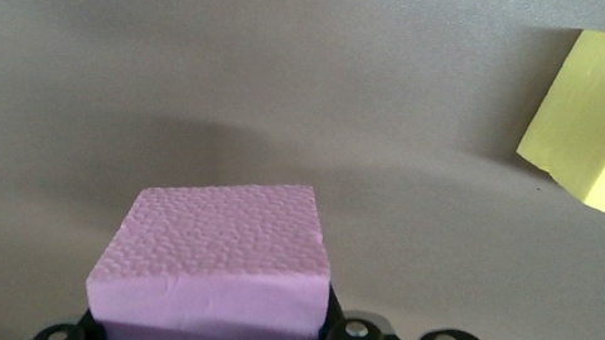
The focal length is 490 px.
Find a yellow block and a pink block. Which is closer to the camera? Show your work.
Yellow block: at (591, 130), depth ≈ 18.5 cm
Pink block: at (207, 285), depth ≈ 11.0 cm
Comparison: 11.0 < 18.5
Answer: pink block
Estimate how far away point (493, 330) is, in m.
0.256
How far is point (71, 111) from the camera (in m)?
0.255
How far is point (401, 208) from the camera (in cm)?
24.5
